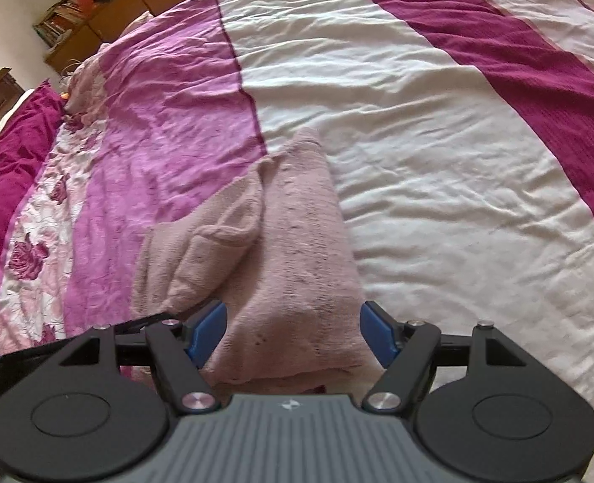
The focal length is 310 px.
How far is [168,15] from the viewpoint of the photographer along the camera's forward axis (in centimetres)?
72.1

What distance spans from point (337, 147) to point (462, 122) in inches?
5.89

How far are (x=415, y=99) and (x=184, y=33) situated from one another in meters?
0.654

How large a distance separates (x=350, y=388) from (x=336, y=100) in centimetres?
33.7

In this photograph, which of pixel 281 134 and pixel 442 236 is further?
pixel 281 134

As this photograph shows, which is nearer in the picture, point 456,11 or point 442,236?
point 442,236

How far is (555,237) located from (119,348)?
0.313m

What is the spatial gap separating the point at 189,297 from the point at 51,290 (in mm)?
448

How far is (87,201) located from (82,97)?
1.890 feet

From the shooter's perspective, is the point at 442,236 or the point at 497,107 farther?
the point at 497,107

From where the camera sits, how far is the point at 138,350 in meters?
0.081

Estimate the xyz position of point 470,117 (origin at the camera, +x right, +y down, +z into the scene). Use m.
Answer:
(0.196, -0.138, 0.297)

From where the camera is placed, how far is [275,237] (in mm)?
267

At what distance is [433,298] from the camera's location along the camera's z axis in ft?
0.781

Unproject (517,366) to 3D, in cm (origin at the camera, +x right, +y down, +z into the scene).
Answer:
(6.1, 3.5, 6.6)

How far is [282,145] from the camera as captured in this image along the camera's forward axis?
13.83 inches

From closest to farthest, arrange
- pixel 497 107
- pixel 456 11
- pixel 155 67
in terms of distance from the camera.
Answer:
pixel 497 107 → pixel 456 11 → pixel 155 67

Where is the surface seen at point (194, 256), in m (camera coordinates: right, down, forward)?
(-0.092, 0.014, 0.272)

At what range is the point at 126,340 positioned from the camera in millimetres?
83

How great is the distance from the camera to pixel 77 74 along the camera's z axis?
2.701 feet

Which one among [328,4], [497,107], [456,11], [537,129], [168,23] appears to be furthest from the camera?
[168,23]

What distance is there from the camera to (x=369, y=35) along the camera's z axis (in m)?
0.417

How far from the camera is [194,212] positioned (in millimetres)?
371
